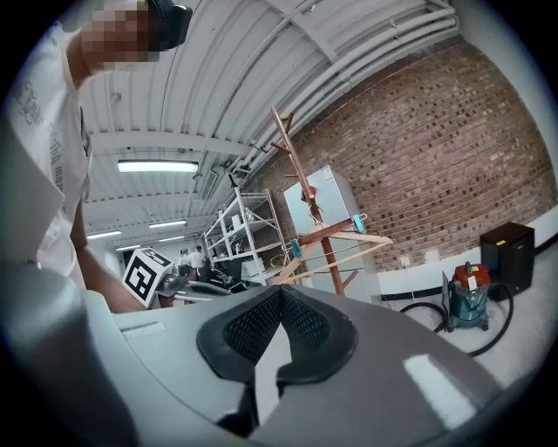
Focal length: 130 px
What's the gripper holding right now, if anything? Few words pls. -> nothing visible between the jaws
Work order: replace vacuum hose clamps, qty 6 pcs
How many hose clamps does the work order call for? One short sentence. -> The work order calls for 6 pcs of hose clamps.
What's the straight distance from the spot at (x=313, y=208) over to the spot at (x=229, y=126)? I need it in meters. -> 2.01 metres
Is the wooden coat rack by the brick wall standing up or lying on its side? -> The wooden coat rack is standing upright.
Please tell me the depth of the spot at (x=313, y=208) as seen from the camera. I need it in meters. -> 0.47 metres
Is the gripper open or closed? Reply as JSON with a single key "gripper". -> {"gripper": "closed"}
